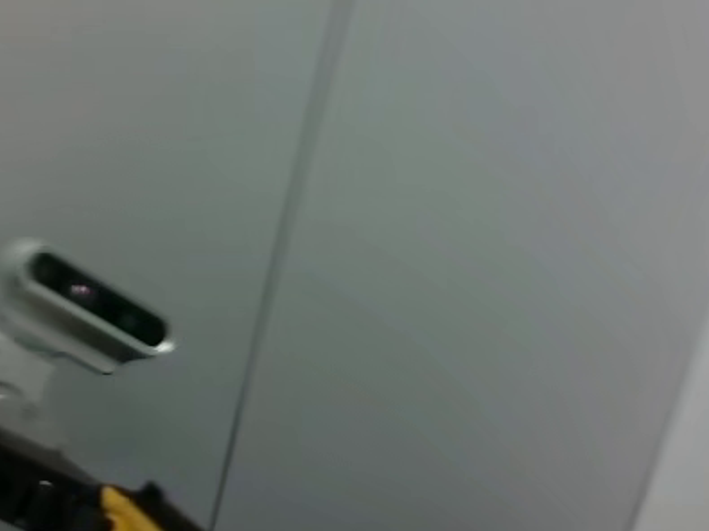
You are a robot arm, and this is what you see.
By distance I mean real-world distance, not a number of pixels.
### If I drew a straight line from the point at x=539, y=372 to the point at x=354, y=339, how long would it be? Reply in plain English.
Roughly 16.3 centimetres.

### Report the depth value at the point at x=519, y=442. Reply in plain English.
The point at x=519, y=442 sits about 90.5 centimetres away.

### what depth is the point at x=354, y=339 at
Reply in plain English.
It's 83.7 centimetres away.

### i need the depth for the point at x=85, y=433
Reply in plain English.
79.8 centimetres from the camera.

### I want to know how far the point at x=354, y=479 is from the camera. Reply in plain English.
87.2 centimetres from the camera.

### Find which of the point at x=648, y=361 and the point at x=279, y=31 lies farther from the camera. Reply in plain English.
The point at x=648, y=361 is further.

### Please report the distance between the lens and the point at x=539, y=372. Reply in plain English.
Looks like 89.1 centimetres.

